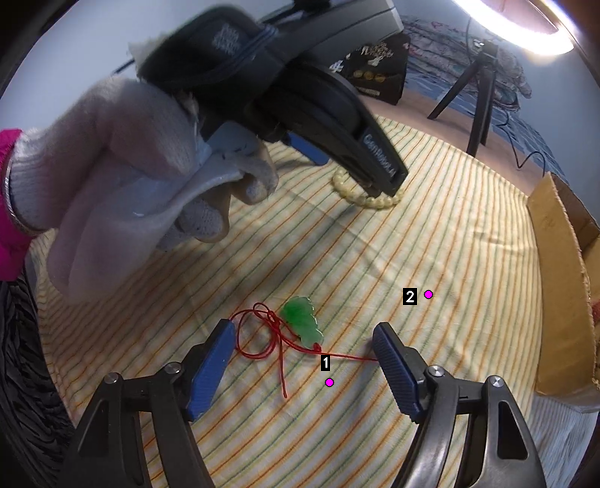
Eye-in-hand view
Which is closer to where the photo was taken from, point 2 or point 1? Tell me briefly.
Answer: That's point 1.
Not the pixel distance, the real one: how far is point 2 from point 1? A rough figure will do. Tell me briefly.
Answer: Straight line: 8cm.
